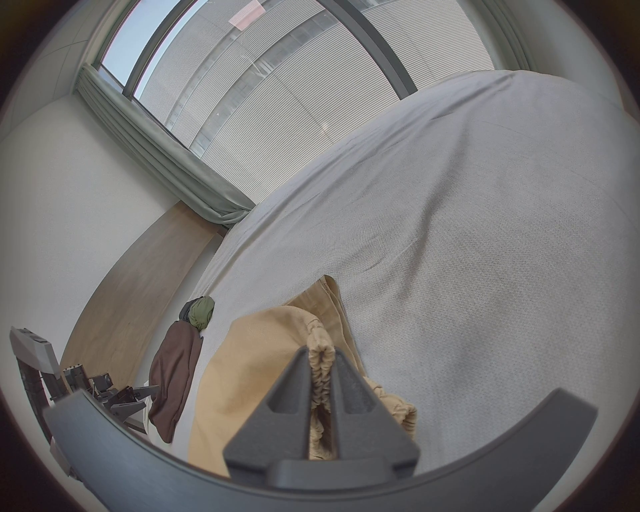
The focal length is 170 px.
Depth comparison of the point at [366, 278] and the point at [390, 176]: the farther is the point at [390, 176].
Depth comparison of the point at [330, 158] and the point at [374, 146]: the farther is the point at [330, 158].
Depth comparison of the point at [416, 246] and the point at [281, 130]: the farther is the point at [281, 130].
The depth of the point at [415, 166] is 0.231m.
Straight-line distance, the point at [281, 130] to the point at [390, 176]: 1.044m.
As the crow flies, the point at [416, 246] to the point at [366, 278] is 0.058m.
